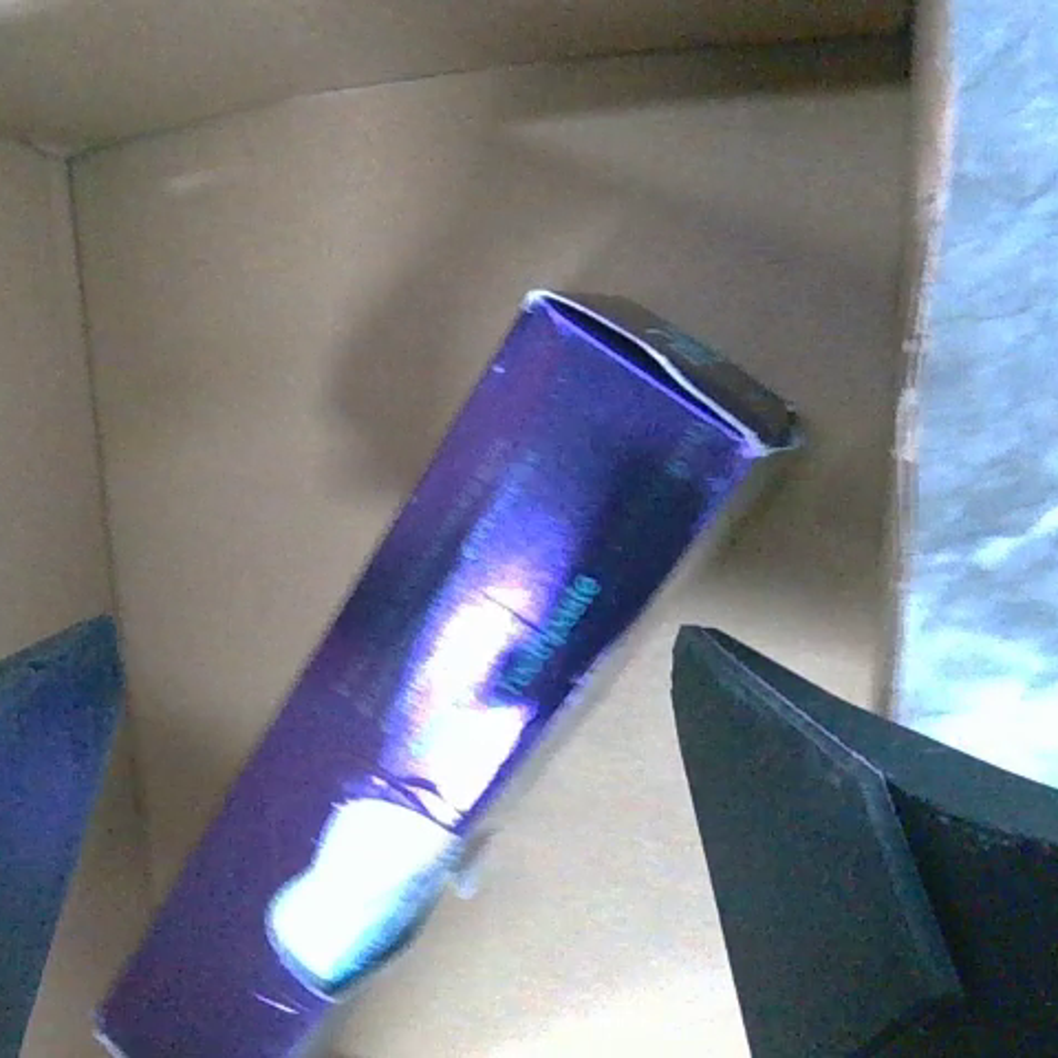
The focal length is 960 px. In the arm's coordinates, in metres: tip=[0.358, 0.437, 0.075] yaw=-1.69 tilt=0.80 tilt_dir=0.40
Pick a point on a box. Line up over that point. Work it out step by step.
Box: at (607, 439)
Where the gripper would land: (397, 644)
Gap right in the picture ≈ 0.032 m
Gap up in the picture ≈ 0.034 m
Picture right, in the arm's axes = (cos(yaw), sin(yaw)) = (cos(-1.69), sin(-1.69)) = (-0.119, -0.993)
Picture up, in the arm's axes = (-sin(yaw), cos(yaw)) = (0.993, -0.119)
Move = gap right × picture right + gap up × picture up = 0.032 × (-0.119, -0.993) + 0.034 × (0.993, -0.119) = (0.030, -0.036) m
New position = tip + move = (0.358, 0.437) + (0.030, -0.036) = (0.388, 0.401) m
Length of the move = √(0.030² + (-0.036)²) = 0.047 m
Lined up already (within 0.02 m)? 0.047 ≥ 0.02, so no
